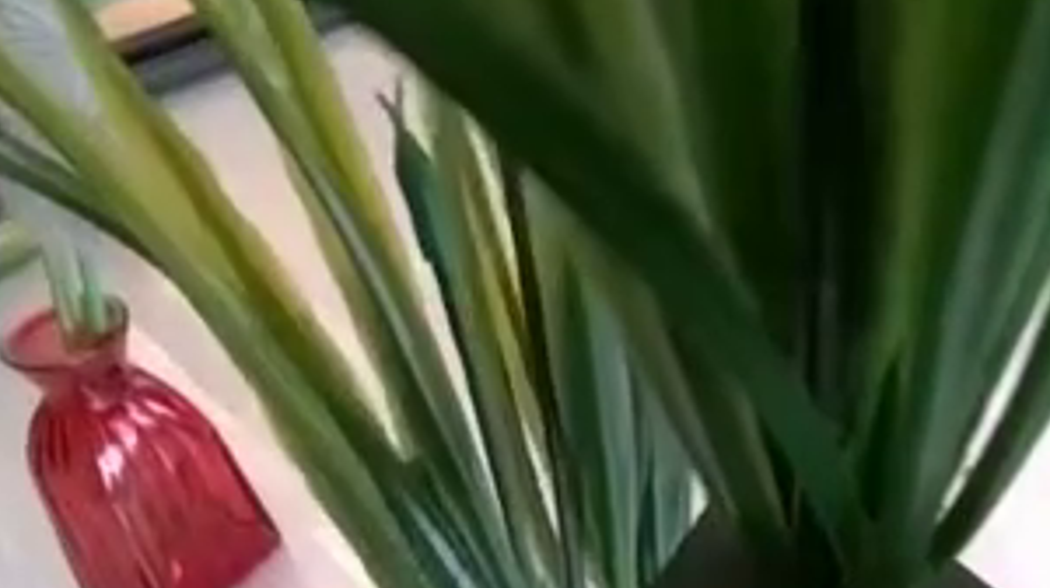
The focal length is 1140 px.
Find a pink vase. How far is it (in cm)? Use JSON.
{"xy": [162, 523], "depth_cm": 36.8}
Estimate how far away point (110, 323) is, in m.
0.367
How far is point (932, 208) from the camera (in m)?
0.068
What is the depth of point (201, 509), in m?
0.376
